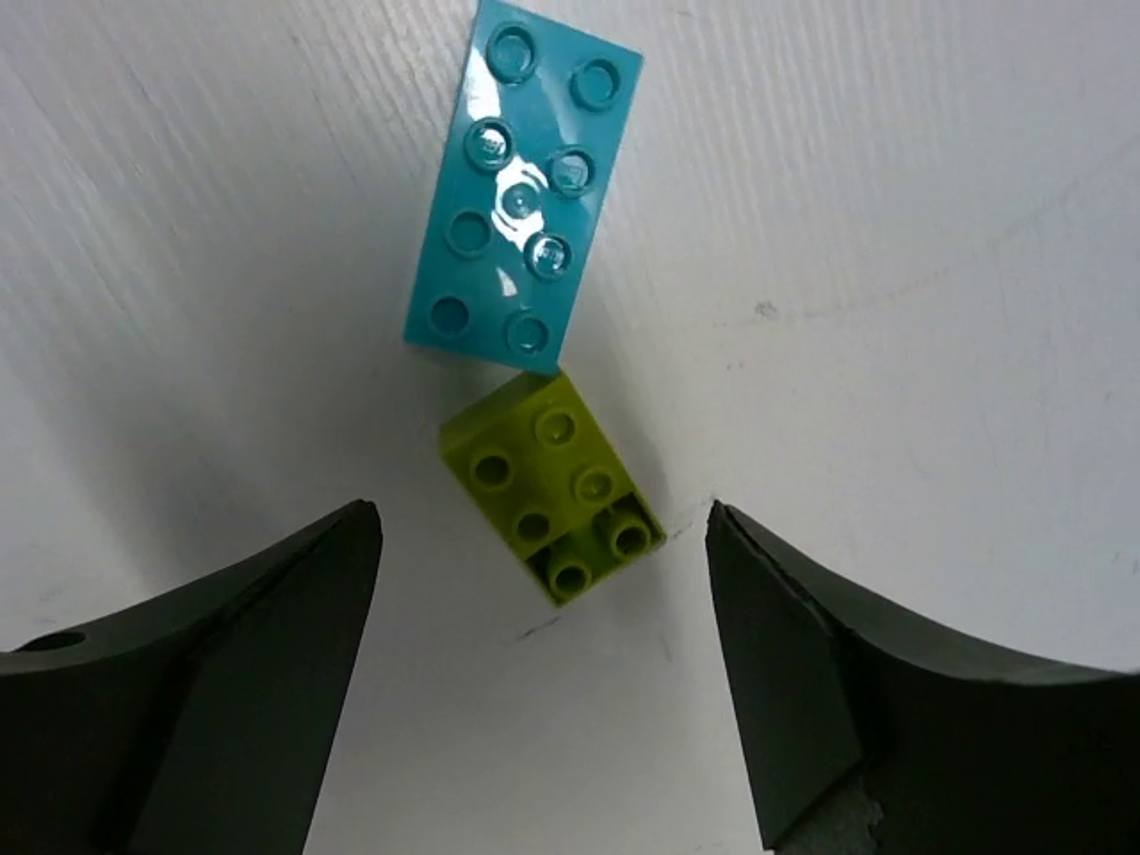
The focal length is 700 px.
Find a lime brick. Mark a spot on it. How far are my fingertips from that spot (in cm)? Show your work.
Where the fingertips would meet: pixel (540, 515), depth ≈ 14.9 cm
Lime brick: pixel (553, 481), depth ≈ 15.2 cm
Forward = object depth − fingertip depth = 15.2 − 14.9 = 0.3 cm
Right of the fingertips ≈ 0.3 cm
Down from the fingertips ≈ -0.7 cm
Total distance = √(forward² + right² + down²) = √(0.3² + 0.3² + (-0.7)²) = 0.8 cm
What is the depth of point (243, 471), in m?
0.157
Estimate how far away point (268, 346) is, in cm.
14.9
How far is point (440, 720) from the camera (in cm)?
18.9
